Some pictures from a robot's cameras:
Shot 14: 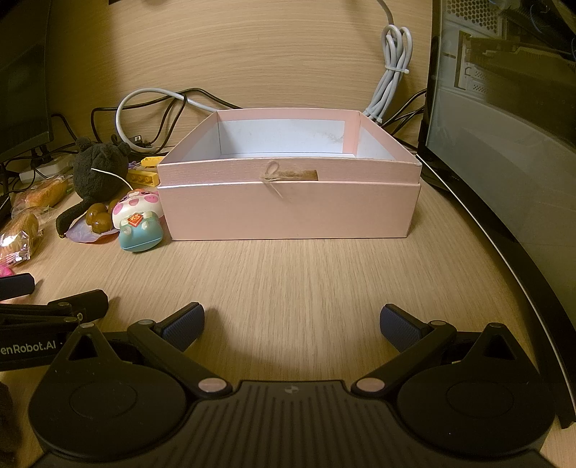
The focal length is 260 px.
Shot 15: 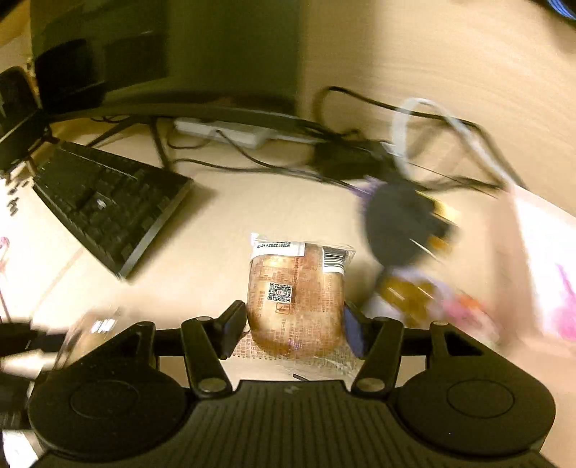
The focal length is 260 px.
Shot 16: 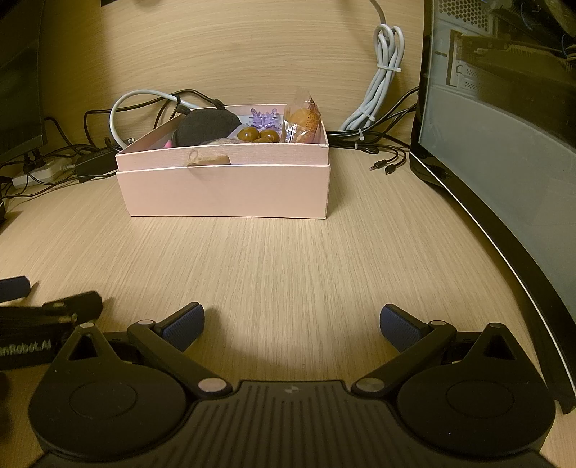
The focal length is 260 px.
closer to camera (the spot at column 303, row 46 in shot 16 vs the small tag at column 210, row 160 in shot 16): the small tag at column 210, row 160 in shot 16
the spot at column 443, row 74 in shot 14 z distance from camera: 9.5in
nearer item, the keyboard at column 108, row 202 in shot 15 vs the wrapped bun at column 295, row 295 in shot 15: the wrapped bun
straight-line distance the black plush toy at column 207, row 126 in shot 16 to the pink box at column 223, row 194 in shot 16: 5.6in
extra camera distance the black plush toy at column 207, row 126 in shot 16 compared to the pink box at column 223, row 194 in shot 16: 3.4in
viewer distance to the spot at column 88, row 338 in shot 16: 2.4in
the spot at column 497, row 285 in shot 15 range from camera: 8.1in
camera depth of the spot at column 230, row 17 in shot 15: 7.0in
